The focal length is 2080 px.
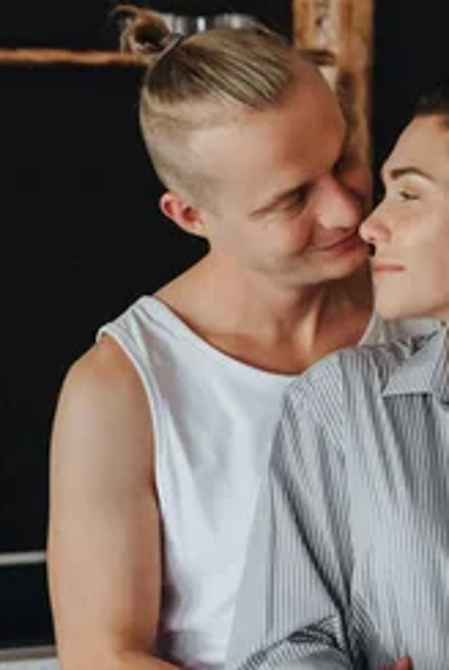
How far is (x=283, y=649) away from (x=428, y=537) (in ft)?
0.49

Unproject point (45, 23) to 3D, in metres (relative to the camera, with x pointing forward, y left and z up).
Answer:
(3.40, 0.29, 0.50)

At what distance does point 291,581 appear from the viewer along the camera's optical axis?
172 cm

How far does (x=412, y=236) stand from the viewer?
1778mm

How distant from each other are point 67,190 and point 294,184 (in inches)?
54.7

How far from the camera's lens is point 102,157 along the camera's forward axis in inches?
137

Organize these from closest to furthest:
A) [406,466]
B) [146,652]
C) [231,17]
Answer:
[406,466] < [146,652] < [231,17]

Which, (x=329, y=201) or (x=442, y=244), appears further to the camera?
(x=329, y=201)

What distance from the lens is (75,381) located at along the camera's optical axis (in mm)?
2138

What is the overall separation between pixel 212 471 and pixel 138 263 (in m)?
1.41

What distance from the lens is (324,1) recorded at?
3388mm

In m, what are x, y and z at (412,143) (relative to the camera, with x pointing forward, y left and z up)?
(1.81, -0.16, 0.16)

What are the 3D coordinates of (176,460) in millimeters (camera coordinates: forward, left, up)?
(2109, 49, -128)

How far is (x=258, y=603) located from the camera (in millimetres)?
1720

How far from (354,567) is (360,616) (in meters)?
0.04

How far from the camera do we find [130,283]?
3497 millimetres

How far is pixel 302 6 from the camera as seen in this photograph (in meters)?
3.44

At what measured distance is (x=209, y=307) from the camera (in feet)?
7.26

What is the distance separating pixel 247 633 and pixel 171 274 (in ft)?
6.00

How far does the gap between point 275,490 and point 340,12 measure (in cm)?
175

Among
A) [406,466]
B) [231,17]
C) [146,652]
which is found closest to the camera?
[406,466]

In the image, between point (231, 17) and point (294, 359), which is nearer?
point (294, 359)
